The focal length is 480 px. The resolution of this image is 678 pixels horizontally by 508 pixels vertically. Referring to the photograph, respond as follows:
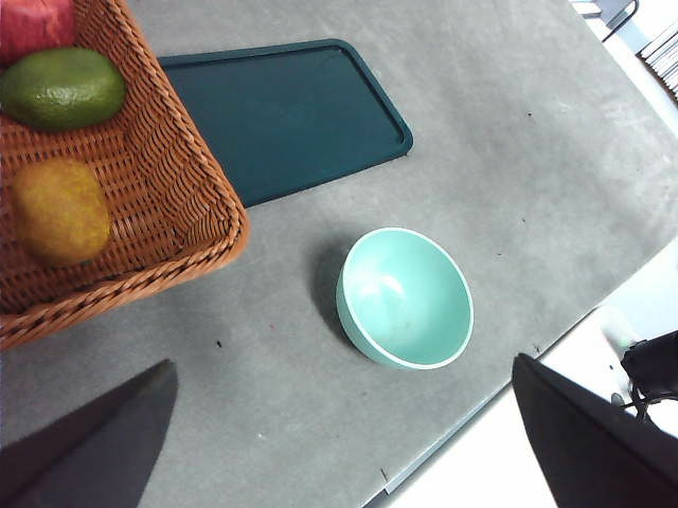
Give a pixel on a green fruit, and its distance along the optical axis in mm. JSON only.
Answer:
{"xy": [65, 88], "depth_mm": 328}

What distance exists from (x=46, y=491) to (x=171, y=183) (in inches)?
12.29

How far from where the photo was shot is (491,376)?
45.5 centimetres

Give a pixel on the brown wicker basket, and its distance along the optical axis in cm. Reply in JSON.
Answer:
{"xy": [160, 158], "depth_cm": 36.5}

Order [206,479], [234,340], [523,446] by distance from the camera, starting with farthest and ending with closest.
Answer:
1. [523,446]
2. [234,340]
3. [206,479]

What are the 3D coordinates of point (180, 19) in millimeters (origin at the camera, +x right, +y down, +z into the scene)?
(-165, -234, 481)

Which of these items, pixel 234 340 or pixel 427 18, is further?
pixel 427 18

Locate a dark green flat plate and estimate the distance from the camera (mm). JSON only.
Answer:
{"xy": [285, 118], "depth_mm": 480}

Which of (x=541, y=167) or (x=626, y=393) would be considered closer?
(x=626, y=393)

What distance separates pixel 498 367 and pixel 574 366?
101 mm

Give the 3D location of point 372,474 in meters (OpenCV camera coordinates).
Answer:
(0.019, 0.166, 0.363)

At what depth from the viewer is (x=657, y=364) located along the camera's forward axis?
49.7 centimetres

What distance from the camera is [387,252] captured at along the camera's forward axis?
0.439 meters

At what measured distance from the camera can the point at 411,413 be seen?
1.318 ft

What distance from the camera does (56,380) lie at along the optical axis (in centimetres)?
30.2

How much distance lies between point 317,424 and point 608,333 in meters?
0.373

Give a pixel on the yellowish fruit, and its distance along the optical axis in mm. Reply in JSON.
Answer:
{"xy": [58, 211], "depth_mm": 290}

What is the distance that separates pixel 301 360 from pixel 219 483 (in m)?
0.102

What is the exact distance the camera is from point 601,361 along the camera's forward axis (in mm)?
525

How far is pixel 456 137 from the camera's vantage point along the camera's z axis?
0.593m

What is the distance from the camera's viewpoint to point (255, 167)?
1.434ft
